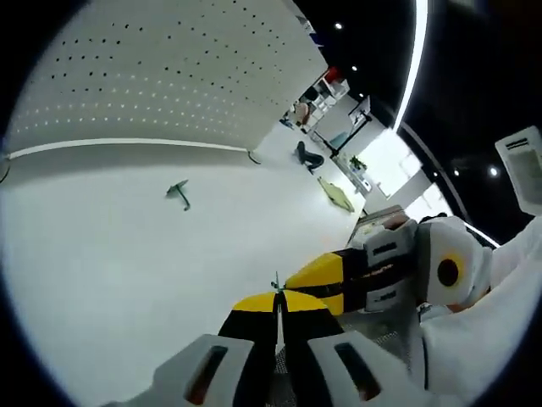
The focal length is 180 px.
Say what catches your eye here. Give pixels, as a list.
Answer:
- thin green hook (276,283)
- white pegboard (152,76)

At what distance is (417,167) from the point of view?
14.022 feet

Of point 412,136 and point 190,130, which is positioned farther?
point 412,136

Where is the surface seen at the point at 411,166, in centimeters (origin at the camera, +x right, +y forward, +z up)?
(429.7, 436.6, 130.2)

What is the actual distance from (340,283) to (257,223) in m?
0.241

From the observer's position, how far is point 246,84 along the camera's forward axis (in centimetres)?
31.5

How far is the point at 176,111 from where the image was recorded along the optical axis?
0.267 metres

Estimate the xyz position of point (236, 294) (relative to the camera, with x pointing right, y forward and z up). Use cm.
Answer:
(-5.2, 21.9, -11.8)

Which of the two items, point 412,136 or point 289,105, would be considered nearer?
point 289,105

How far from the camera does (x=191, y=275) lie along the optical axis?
7.67 inches

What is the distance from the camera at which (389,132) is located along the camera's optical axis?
443.3cm

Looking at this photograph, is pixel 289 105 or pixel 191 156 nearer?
pixel 191 156

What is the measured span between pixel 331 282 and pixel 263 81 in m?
0.406

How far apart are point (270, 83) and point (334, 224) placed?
50.3cm

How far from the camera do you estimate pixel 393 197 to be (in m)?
4.846

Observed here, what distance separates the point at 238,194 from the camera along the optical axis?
14.55 inches

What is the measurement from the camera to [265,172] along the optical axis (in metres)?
0.526

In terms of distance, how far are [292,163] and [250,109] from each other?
0.413 metres
